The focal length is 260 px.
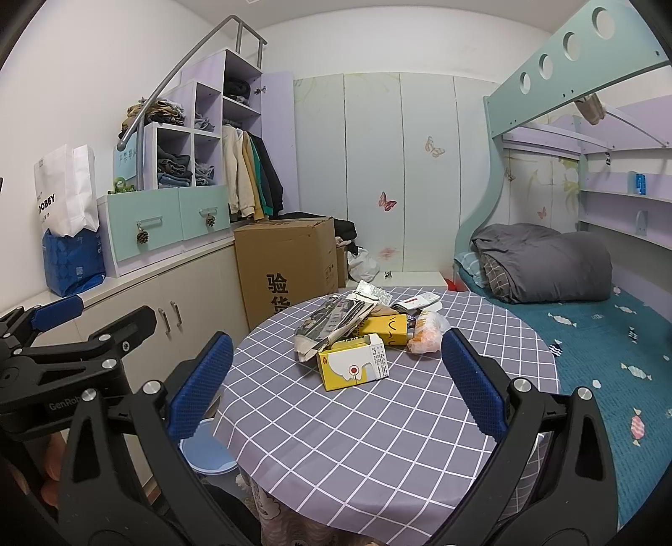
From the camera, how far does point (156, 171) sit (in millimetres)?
840

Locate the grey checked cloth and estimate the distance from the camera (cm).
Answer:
[357,440], 23.6 cm

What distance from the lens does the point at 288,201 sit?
179.6cm

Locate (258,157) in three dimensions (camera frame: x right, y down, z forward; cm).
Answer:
(-48.8, -63.1, 147.6)

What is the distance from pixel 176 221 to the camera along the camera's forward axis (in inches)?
38.04

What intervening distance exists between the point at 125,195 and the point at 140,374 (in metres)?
0.64

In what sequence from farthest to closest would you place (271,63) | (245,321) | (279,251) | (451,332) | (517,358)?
(271,63), (245,321), (279,251), (517,358), (451,332)

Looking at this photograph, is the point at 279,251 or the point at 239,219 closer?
the point at 279,251

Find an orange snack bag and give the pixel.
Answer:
(426, 331)

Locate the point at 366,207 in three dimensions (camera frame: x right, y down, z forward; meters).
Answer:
(0.200, -0.363, 1.783)

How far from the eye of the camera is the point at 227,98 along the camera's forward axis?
1.24m

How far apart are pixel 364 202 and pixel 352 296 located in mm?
1384

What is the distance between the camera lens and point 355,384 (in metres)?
0.33

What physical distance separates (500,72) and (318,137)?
156.7cm

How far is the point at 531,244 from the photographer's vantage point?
1.15 m

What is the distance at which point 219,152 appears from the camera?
1266mm

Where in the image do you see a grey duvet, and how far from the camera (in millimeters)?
(542,262), 1001 millimeters

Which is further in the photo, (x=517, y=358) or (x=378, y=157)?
(x=378, y=157)

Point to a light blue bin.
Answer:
(208, 450)

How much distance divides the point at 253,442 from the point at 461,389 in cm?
26.0

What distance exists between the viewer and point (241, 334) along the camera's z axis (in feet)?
4.30
